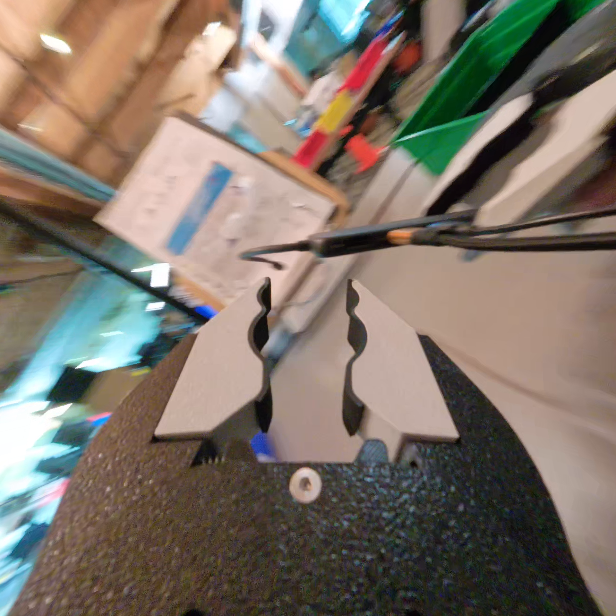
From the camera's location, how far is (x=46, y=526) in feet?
9.174

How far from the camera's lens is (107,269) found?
0.778m

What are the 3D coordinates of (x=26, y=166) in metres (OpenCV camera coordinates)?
(-2.564, -1.284, 2.353)

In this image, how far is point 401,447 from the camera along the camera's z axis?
0.063 meters

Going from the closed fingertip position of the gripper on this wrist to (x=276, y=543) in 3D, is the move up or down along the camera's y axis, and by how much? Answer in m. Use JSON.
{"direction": "down", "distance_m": 0.053}

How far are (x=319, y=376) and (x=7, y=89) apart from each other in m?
3.702

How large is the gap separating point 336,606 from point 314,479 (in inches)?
0.68

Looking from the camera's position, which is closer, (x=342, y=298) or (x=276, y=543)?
(x=276, y=543)

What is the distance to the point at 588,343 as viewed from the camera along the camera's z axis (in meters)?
0.193

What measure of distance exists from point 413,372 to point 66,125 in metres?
4.950

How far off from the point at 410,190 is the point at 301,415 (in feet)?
1.622

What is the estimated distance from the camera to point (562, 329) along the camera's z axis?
0.210 meters

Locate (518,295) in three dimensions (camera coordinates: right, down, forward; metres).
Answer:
(0.204, -0.012, 0.251)

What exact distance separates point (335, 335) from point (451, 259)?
0.221 meters

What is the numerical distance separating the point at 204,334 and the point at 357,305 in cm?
6.2

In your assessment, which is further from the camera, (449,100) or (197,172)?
(197,172)

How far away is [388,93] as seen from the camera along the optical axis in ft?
6.780

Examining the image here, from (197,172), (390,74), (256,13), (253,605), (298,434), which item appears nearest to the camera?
(253,605)

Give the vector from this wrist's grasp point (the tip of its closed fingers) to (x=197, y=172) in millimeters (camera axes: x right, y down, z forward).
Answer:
(-236, -275, 398)

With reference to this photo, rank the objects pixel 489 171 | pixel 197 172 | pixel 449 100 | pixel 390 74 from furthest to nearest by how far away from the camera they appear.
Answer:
pixel 390 74 > pixel 197 172 > pixel 449 100 > pixel 489 171

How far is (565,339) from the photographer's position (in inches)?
8.06

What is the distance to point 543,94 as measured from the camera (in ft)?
0.504

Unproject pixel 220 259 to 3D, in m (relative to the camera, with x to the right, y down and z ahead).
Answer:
(-0.180, -0.100, 0.533)

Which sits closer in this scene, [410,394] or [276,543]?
[276,543]

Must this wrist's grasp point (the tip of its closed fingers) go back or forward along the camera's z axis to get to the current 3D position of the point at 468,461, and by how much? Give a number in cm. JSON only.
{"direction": "back", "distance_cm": 9.5}

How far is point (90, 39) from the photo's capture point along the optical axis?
3.119 m

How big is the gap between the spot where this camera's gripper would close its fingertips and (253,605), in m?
0.129
